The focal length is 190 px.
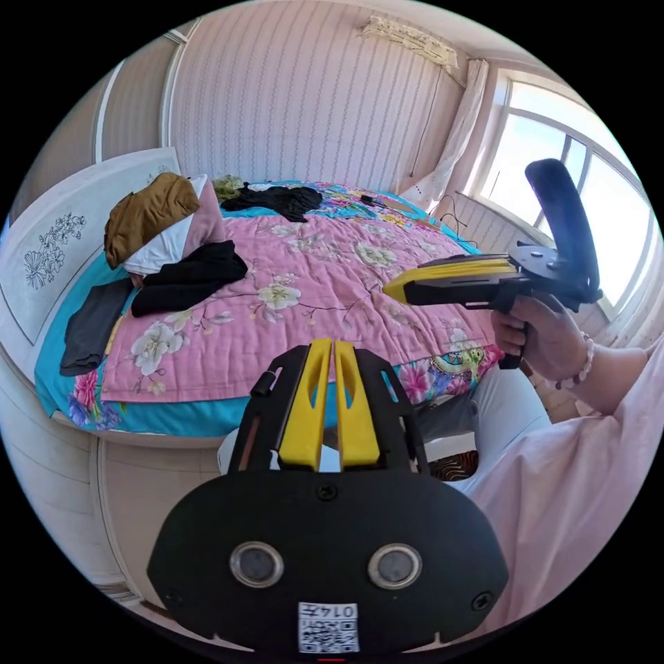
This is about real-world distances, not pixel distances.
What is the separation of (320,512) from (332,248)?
766mm

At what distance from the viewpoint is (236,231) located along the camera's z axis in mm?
676

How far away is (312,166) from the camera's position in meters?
1.526

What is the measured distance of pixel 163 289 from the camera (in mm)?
371

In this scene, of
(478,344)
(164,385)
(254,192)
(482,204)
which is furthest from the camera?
(482,204)

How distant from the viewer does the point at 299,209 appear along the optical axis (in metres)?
0.919

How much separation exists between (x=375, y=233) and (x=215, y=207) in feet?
2.306

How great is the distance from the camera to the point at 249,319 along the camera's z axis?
416 mm

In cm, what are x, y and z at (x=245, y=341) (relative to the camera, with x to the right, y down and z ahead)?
(-18.9, 0.5, 38.3)

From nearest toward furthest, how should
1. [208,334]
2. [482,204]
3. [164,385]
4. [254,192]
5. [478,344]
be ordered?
[164,385], [208,334], [478,344], [254,192], [482,204]

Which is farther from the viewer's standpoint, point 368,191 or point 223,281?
point 368,191

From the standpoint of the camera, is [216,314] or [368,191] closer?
[216,314]

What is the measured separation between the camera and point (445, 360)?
1.535ft

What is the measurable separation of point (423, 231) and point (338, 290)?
102.3 centimetres

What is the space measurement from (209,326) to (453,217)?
2544 mm

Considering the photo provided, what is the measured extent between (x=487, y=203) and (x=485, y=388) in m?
2.169

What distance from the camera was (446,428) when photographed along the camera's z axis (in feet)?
2.162

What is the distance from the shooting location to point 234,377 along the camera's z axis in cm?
34.1

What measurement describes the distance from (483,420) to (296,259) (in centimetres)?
74.6

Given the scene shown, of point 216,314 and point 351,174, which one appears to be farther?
point 351,174

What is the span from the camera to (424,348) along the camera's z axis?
1.516 feet

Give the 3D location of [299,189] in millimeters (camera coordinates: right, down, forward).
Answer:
(-234, -964, 1031)

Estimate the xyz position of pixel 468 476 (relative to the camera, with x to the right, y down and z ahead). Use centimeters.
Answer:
(29.9, 30.9, 31.2)
